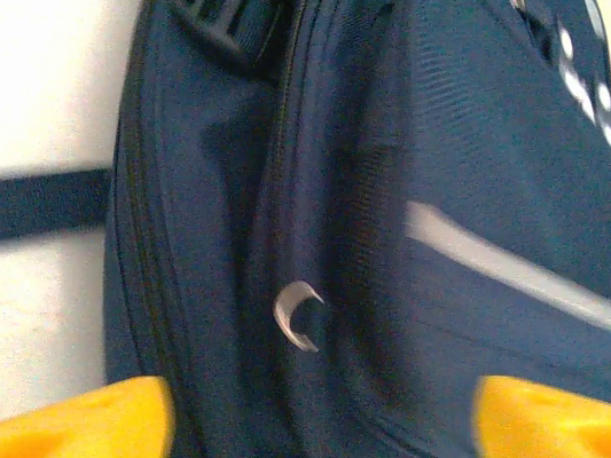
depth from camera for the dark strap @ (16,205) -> 0.154 metres
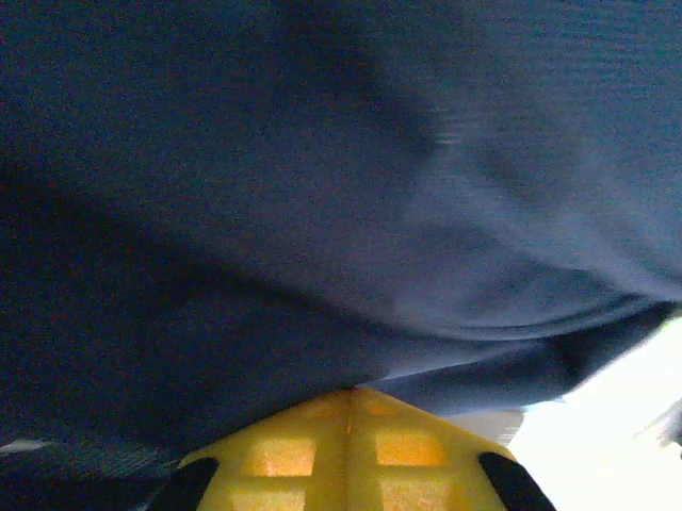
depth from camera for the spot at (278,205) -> 0.069 metres
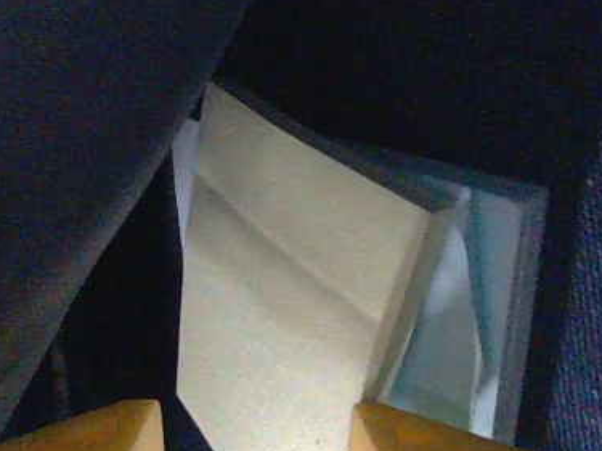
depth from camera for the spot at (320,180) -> 0.104 metres
